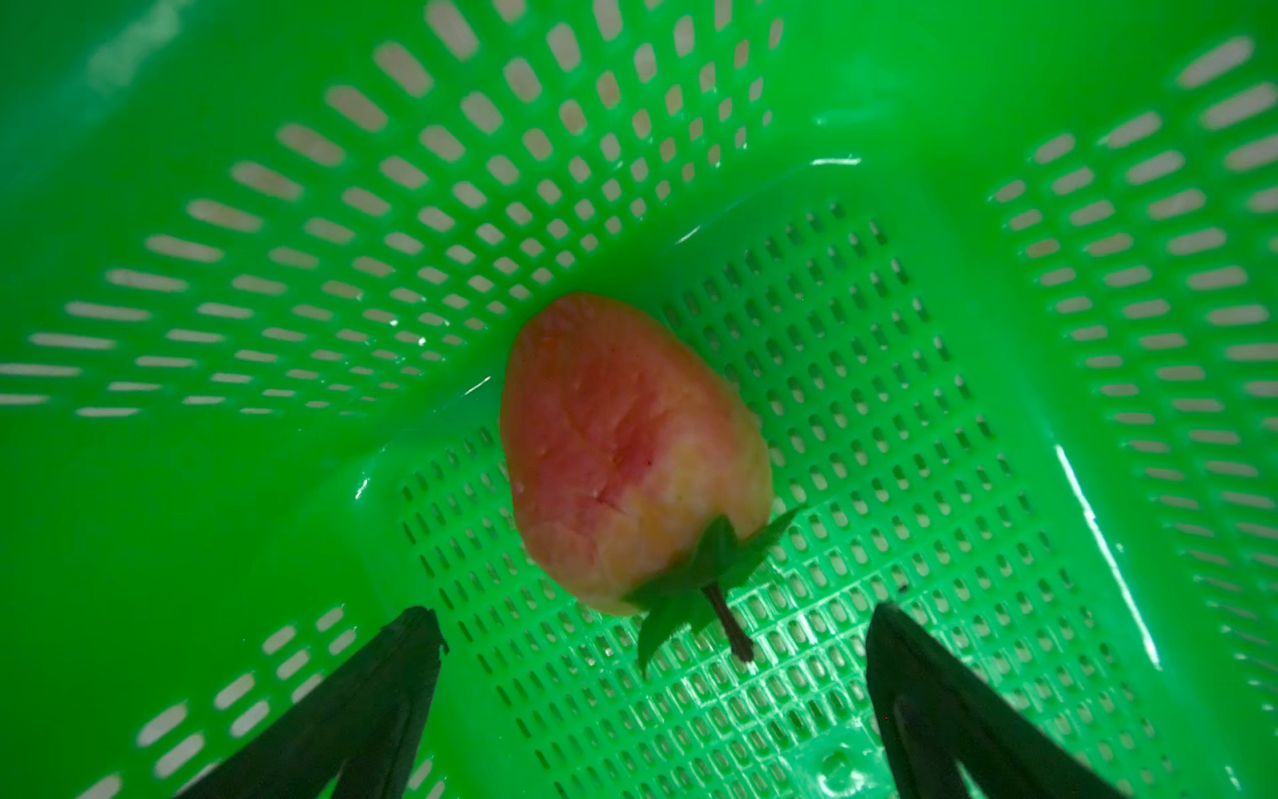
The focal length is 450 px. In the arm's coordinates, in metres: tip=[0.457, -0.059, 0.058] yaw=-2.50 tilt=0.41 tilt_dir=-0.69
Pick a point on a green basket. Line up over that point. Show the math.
Green basket: pixel (934, 209)
Where the gripper would land: (641, 638)
Gap right in the picture: about 0.075 m
Gap up in the picture: about 0.092 m
Picture right, in the arm's axes = (cos(yaw), sin(yaw)) = (cos(-2.50), sin(-2.50)) = (-0.801, -0.598)
Picture up, in the arm's axes = (-sin(yaw), cos(yaw)) = (0.598, -0.801)
Move = gap right * picture right + gap up * picture up = 0.075 * (-0.801, -0.598) + 0.092 * (0.598, -0.801) = (-0.005, -0.119) m
Target = tip + move = (0.457, -0.059) + (-0.005, -0.119) = (0.452, -0.178) m
Length of the move = sqrt((-0.005)^2 + (-0.119)^2) = 0.119 m
Lined up already (within 0.02 m)? 0.119 >= 0.02, so no
